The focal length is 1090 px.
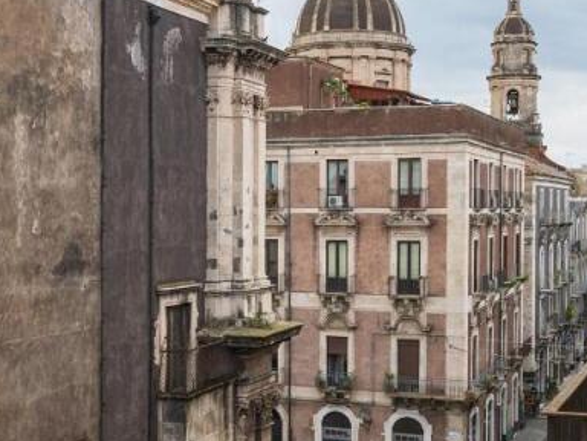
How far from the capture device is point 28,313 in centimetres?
1387

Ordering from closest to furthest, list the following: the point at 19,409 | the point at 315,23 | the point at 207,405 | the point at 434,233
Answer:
1. the point at 19,409
2. the point at 207,405
3. the point at 434,233
4. the point at 315,23

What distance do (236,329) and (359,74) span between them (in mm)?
44828

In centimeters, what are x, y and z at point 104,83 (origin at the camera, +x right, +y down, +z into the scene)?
(-269, -195, 1559)

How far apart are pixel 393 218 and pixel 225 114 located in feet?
64.0

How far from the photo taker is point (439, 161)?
3774 centimetres

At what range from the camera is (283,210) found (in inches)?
1554

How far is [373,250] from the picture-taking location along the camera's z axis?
38575 millimetres

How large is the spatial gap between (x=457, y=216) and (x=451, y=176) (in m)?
1.38

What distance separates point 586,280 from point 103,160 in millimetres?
61134

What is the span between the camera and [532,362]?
5237 cm

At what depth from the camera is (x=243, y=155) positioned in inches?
768

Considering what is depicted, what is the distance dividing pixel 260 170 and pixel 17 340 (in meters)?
7.59

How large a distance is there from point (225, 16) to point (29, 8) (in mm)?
5683

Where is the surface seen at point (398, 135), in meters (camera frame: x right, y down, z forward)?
(3.63, -2.94, 37.93)

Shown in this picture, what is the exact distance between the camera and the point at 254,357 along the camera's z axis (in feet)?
65.2

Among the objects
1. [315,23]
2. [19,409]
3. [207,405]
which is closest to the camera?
[19,409]

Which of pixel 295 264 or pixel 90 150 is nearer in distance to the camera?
pixel 90 150

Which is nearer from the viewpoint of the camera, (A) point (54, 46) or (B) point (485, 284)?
(A) point (54, 46)

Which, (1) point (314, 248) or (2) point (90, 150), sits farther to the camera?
(1) point (314, 248)

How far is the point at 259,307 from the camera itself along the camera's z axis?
2030cm

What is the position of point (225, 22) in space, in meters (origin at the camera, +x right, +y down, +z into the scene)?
(-1.19, -3.45, 19.08)

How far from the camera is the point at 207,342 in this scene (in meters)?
18.9
